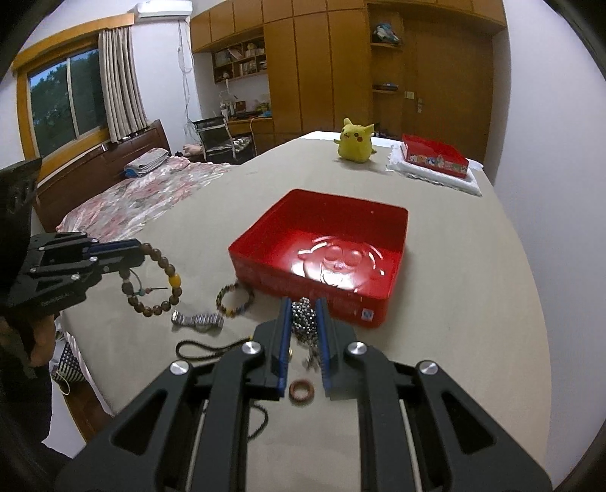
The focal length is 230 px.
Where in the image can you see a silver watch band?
(198, 321)

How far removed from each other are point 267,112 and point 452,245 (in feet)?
9.258

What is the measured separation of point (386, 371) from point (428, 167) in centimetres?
81.9

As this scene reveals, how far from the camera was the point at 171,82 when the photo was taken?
2.056 metres

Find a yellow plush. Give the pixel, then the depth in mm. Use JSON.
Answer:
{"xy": [356, 141], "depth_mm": 734}

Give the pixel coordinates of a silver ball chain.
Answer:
(303, 322)

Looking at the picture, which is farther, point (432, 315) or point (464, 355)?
point (432, 315)

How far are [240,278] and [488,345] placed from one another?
16.13 inches

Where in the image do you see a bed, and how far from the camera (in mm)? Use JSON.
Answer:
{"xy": [143, 193], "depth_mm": 1619}

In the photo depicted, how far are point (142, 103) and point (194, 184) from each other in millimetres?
1625

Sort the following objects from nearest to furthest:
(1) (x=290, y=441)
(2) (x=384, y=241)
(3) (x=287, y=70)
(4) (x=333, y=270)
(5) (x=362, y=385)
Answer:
(5) (x=362, y=385), (1) (x=290, y=441), (4) (x=333, y=270), (2) (x=384, y=241), (3) (x=287, y=70)

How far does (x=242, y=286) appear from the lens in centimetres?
37.4

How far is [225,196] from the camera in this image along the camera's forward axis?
0.648 metres

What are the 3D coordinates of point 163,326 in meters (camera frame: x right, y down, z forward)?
(-0.225, 0.126, 0.309)

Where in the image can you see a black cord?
(210, 350)

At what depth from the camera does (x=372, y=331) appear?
0.294 meters

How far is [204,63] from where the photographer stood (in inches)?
92.15

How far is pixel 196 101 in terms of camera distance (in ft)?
8.295

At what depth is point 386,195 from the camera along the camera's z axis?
59.1 centimetres

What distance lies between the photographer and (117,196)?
1.596 m

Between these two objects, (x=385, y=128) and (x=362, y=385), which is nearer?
(x=362, y=385)

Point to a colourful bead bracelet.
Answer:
[234, 299]

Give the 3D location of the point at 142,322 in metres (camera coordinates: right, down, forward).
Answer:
(-0.276, 0.127, 0.314)
